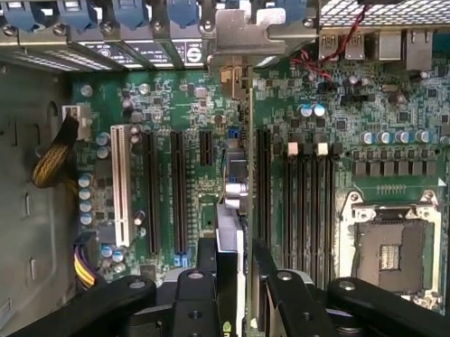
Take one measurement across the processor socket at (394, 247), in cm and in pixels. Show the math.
Actual span ≈ 7.7 cm
Edges: (338, 246), (439, 249)
Span in pixels = √((439 - 338)² + (249 - 246)²) = 101 px
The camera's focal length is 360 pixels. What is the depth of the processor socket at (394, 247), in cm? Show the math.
Depth = focal length × actual span / span in pixels = 360 × 7.7 / 101 = 27.4 cm
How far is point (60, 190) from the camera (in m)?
0.246
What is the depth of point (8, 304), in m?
0.182
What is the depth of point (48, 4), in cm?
13.8
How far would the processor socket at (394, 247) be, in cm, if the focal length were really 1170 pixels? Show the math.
Depth = focal length × actual span / span in pixels = 1170 × 7.7 / 101 = 89.2 cm
